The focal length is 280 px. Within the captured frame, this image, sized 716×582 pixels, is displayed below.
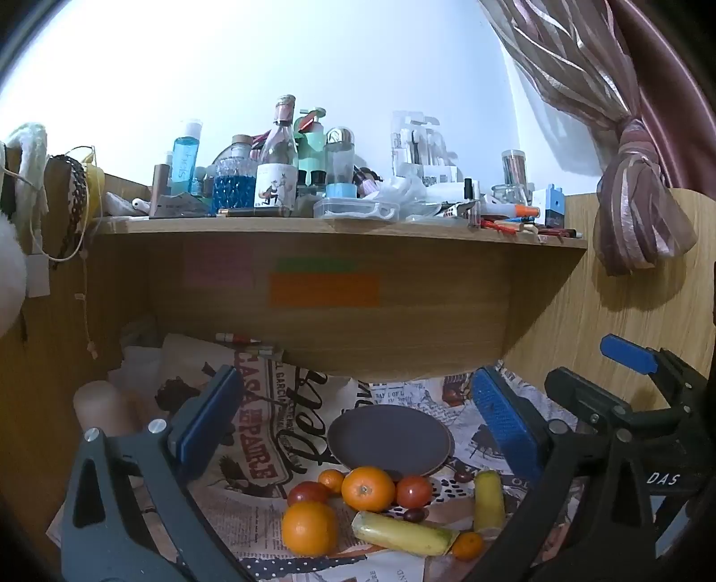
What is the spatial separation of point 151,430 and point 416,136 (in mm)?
521

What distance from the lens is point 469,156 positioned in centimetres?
52.8

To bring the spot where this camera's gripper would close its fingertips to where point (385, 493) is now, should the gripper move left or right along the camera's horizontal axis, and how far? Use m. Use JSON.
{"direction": "right", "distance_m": 0.032}

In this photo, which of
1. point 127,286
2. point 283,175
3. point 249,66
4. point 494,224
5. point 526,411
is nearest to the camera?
point 526,411

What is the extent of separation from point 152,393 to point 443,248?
591 mm

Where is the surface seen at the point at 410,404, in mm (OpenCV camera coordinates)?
(108, 241, 529)

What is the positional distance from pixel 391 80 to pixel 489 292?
0.52 metres

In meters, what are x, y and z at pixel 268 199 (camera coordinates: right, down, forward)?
(-0.102, -0.101, 0.290)

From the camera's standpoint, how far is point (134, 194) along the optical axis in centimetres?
34.4

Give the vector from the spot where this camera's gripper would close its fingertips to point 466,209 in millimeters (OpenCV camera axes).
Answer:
(126, -127, 163)

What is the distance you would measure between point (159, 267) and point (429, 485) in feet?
1.91

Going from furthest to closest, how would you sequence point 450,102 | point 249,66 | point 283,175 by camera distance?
point 450,102, point 249,66, point 283,175

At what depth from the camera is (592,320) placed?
0.34 meters

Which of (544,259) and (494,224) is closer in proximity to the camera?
(494,224)

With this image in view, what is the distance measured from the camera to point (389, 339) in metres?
0.55

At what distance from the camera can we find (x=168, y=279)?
446mm

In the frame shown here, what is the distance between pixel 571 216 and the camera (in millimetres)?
376

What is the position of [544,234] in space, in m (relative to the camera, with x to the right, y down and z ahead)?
(0.269, -0.078, 0.326)

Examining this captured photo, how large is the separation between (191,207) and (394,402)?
505 mm

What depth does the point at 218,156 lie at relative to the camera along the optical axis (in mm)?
429

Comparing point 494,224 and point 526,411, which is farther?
point 494,224

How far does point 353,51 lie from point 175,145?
0.43 metres

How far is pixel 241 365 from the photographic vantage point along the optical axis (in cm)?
37.7

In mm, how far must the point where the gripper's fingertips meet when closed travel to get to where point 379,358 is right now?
432

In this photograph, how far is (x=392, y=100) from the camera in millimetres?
482

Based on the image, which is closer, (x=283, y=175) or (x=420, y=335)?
(x=283, y=175)

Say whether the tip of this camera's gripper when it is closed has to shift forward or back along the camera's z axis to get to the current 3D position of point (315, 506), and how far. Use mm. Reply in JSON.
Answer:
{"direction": "forward", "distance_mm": 80}
